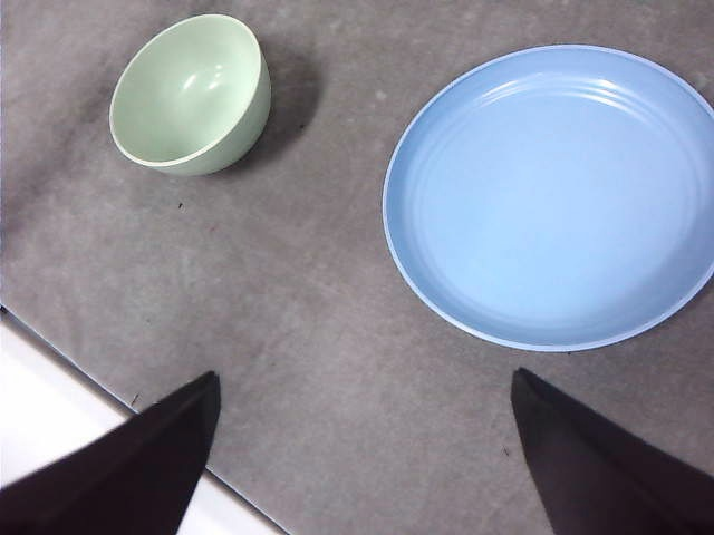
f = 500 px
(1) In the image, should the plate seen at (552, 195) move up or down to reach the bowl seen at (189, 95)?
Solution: Up
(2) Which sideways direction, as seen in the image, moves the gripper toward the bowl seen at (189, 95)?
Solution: Left
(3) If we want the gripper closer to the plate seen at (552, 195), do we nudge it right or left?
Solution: Right
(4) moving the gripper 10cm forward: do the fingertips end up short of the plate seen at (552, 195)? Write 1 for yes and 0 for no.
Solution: 1
